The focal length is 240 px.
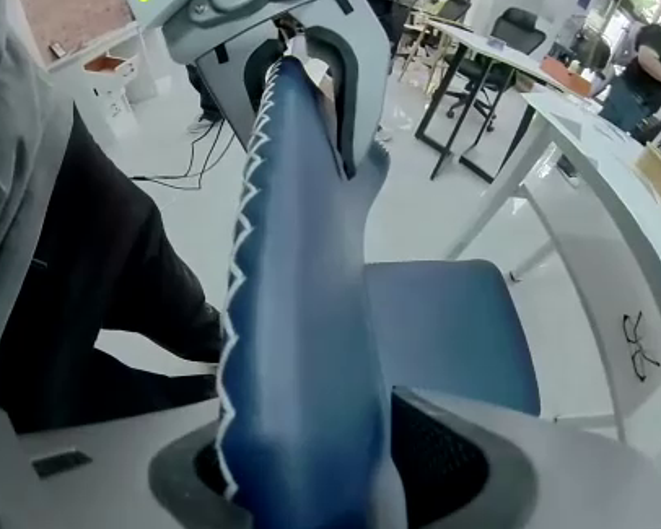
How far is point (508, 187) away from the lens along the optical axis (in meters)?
0.50

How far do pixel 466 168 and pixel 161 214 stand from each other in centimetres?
182.8

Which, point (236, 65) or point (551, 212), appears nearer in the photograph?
point (236, 65)

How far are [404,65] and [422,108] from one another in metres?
1.12

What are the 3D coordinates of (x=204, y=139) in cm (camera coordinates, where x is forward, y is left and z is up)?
(140.2, 82.4, 81.2)

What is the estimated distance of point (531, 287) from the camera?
41.59 inches

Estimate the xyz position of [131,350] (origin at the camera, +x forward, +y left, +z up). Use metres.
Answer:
(0.810, 0.810, -0.345)

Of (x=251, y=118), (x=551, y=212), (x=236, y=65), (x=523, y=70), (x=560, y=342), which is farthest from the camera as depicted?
(x=560, y=342)

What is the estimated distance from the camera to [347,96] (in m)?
0.12

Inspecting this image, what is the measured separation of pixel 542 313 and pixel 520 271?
263 mm

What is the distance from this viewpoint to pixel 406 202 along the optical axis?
1.23 meters

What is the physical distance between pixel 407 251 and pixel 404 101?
166.2 centimetres

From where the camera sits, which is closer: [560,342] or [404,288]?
[404,288]

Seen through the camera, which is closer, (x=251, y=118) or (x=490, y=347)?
(x=251, y=118)

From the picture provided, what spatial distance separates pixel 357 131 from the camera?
0.450 ft

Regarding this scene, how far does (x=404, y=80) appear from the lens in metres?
2.21

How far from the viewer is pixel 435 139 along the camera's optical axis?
1567 millimetres

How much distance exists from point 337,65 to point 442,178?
146.4cm

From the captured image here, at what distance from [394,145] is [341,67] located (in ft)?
5.22

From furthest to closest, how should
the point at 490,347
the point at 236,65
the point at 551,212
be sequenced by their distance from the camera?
the point at 490,347 > the point at 551,212 > the point at 236,65

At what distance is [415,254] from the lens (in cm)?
107.7

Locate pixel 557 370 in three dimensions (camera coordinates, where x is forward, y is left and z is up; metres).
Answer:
(0.839, -1.072, -0.504)

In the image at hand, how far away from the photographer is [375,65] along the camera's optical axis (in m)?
0.11
